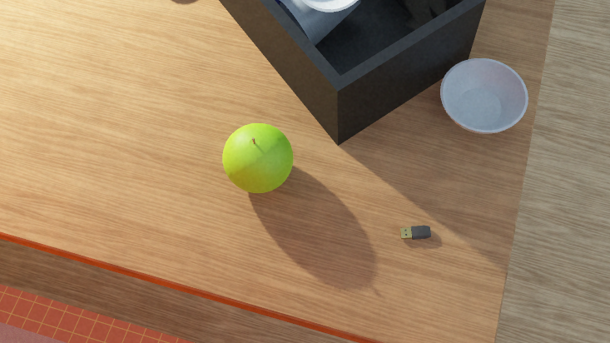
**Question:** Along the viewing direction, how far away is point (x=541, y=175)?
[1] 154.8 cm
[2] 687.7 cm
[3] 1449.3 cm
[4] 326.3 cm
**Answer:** 1

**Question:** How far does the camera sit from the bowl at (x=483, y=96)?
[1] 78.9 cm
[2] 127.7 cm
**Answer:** 1

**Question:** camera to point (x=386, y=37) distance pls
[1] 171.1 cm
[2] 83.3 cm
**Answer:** 2

